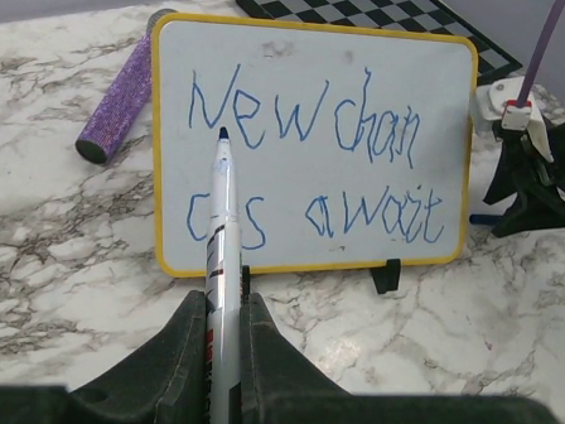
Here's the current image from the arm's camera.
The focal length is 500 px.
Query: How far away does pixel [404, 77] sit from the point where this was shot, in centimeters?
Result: 45.7 centimeters.
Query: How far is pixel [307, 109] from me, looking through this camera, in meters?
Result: 0.431 meters.
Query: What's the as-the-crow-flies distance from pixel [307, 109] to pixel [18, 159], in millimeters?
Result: 287 millimeters.
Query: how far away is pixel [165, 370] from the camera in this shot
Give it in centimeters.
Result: 8.6 centimeters.
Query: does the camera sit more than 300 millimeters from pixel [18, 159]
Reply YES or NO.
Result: YES.
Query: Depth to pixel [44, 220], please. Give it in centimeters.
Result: 43.9 centimeters.
